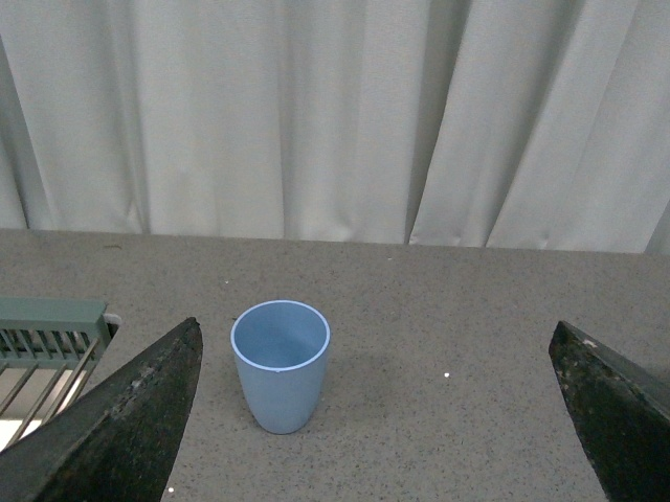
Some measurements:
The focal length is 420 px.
Q1. Measure the blue cup for me, longest side.
A1. 118 mm

Q2. I need to know which of the blue cup and the pale green slatted rack is farther from the camera.
A2. The pale green slatted rack

Q3. Determine the physical width of the blue cup.
A3. 69 mm

Q4. how far is it the pale green slatted rack at (59,337) to the blue cup at (280,339)
A4. 296 mm

